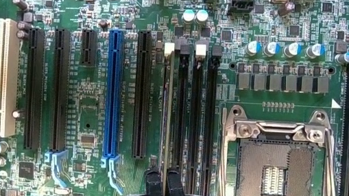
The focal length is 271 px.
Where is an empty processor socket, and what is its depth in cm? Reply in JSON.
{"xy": [271, 172], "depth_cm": 18.6}
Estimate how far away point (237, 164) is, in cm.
18.9
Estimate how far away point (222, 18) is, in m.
0.191
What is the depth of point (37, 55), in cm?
19.9
